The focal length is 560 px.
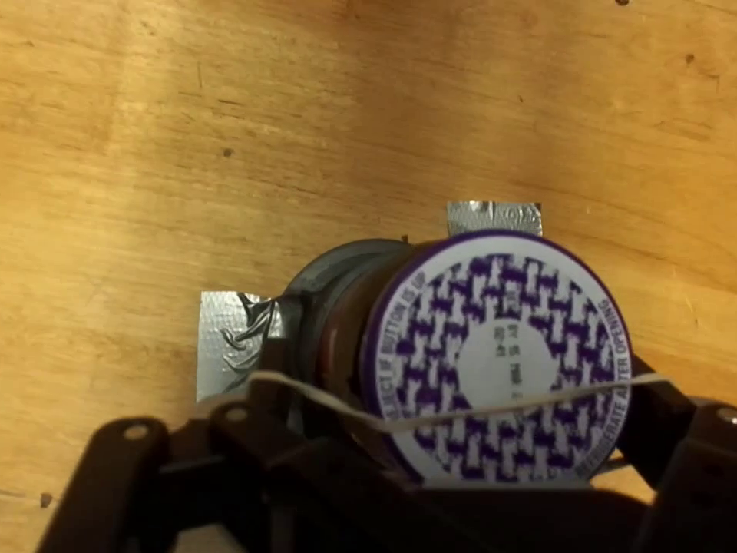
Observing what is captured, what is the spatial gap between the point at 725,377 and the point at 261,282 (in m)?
0.237

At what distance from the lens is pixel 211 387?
0.244 metres

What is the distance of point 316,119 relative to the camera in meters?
0.267

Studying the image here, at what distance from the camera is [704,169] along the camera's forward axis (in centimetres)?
30.4

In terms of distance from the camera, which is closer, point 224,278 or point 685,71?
point 224,278

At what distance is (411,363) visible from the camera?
12.6cm

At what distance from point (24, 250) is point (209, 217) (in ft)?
0.263

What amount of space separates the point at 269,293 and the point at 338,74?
0.363ft

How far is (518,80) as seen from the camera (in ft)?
0.948

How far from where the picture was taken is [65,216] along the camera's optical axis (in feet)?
0.790

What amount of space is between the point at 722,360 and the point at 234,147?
0.264 metres

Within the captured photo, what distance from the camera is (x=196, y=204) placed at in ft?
0.827

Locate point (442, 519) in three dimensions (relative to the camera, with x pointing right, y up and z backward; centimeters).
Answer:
(1.0, -3.3, -7.7)

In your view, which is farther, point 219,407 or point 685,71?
point 685,71

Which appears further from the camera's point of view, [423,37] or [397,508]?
[423,37]

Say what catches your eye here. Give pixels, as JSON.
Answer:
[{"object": "thin pale band", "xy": [513, 408]}]

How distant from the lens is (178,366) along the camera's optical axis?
0.244m

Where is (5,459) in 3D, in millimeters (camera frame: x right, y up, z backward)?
(-152, -77, -227)
